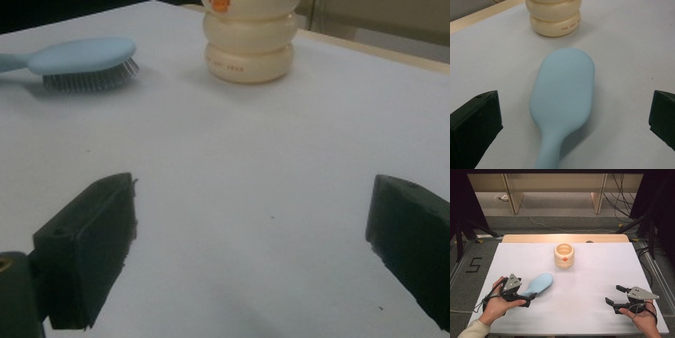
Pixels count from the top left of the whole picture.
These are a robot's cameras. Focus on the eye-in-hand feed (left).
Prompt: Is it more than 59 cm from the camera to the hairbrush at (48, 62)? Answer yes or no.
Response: no

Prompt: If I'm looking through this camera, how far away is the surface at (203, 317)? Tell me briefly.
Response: The camera is 14.7 cm from the surface at (203, 317).

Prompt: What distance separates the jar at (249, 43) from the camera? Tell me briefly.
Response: The jar at (249, 43) sits about 30.7 cm away.

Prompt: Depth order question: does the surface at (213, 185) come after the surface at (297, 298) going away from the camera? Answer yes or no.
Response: yes

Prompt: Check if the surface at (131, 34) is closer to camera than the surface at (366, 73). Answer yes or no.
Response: no

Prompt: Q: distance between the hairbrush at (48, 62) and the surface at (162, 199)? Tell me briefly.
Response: They're about 21.6 cm apart.

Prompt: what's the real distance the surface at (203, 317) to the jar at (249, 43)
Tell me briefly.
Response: Close to 25.6 cm.

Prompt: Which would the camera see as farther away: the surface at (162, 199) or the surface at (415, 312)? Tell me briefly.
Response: The surface at (162, 199) is more distant.

